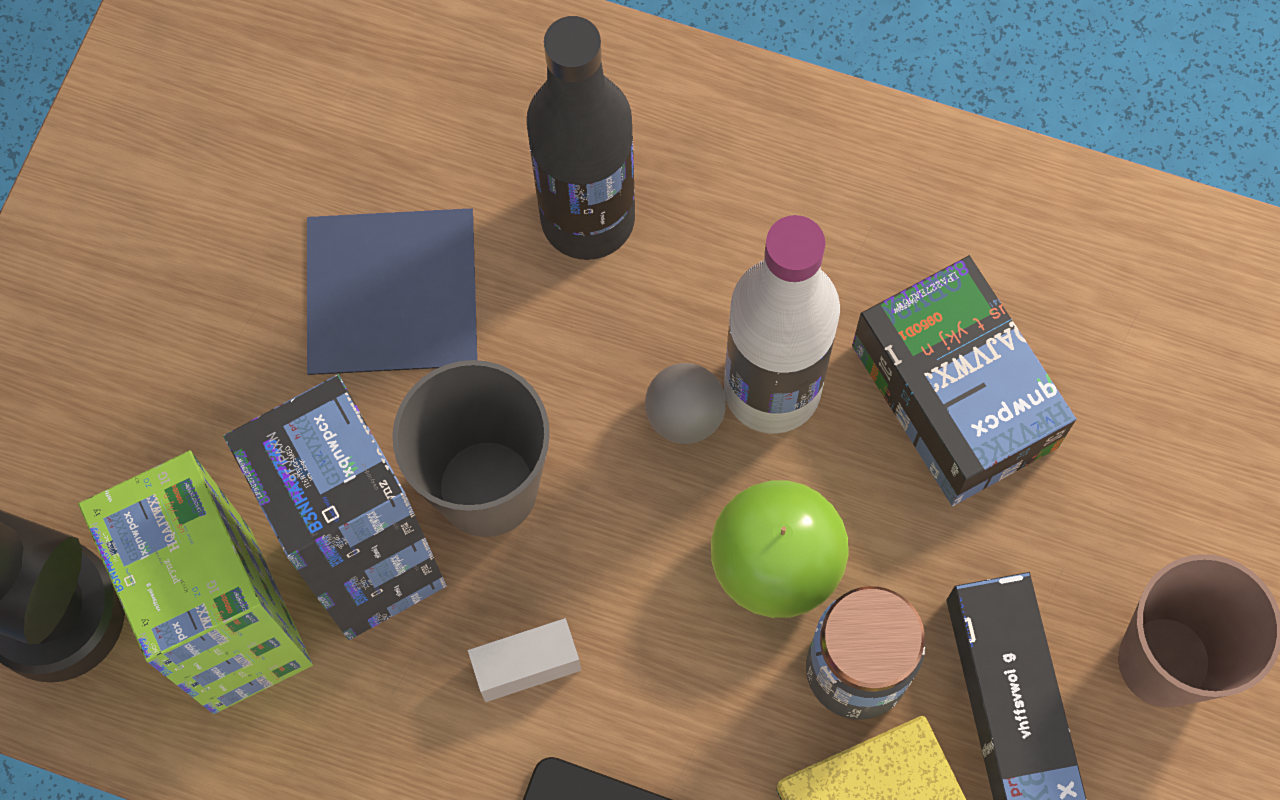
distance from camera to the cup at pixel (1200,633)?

About 119.8 cm from the camera.

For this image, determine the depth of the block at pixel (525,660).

I'd estimate 117.1 cm.

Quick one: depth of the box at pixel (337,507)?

About 102.0 cm from the camera.

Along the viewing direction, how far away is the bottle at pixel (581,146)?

The bottle at pixel (581,146) sits about 114.0 cm away.

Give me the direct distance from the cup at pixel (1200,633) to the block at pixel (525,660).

I get 39.4 cm.

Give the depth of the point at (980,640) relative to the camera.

116.7 cm from the camera.

